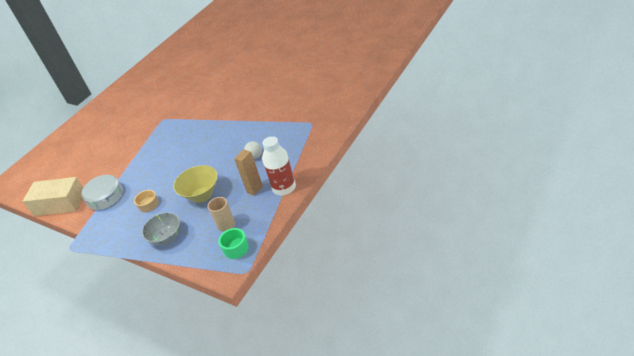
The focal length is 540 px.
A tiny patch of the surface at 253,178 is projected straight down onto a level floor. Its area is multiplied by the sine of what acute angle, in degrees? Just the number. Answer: 0
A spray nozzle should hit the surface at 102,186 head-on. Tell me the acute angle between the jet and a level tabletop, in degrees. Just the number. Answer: 90
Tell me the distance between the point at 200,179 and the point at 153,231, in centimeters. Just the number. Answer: 15.2
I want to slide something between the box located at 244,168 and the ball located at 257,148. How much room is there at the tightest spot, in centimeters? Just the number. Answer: 6.9
